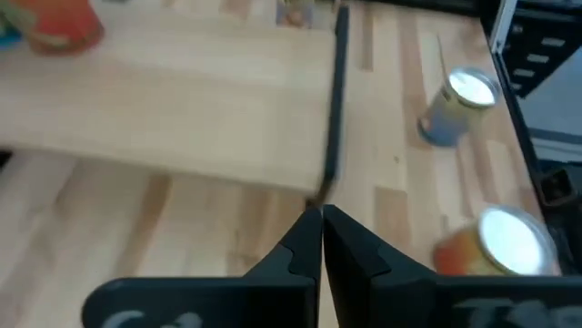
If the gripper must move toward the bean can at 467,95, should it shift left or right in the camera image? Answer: right
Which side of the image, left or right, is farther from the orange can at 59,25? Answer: right
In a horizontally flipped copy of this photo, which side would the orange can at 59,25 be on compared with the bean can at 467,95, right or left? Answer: right
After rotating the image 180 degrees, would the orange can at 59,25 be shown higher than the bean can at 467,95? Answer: no
